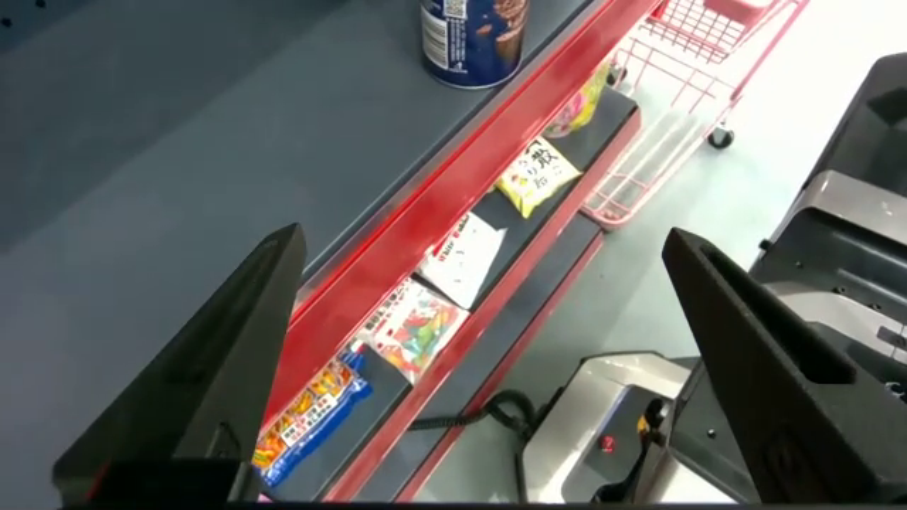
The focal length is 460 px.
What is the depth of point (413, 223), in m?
0.261
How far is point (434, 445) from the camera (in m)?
0.944
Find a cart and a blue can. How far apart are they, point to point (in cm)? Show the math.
Cart: at (703, 41), depth ≈ 70.0 cm
Blue can: at (471, 27), depth ≈ 25.7 cm
Gap in the image plane ≈ 42.7 cm
Depth gap = 70.0 - 25.7 = 44.3 cm
Total distance = √(gap in the image plane² + depth gap²) = √(42.7² + 44.3²) = 61.5 cm
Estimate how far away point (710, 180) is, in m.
1.377
